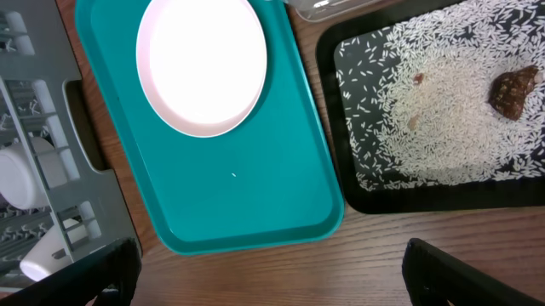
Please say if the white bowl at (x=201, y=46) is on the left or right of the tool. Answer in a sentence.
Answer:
For alignment with the white bowl at (x=201, y=46), the direction of travel is left.
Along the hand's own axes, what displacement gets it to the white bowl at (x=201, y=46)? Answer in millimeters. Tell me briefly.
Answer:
Go 87 millimeters left, 49 millimeters up and 293 millimeters forward.
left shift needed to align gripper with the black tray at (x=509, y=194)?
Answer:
Nope
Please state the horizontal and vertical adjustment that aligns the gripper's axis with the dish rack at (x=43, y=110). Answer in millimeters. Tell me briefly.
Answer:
Move the gripper 325 millimeters left and 37 millimeters down.
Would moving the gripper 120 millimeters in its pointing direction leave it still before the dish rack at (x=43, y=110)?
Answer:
Yep
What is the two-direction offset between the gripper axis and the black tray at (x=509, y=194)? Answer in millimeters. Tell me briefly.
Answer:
Go 221 millimeters right and 70 millimeters down.
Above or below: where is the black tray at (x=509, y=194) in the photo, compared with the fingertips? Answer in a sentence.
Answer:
The black tray at (x=509, y=194) appears above the fingertips in the photo.
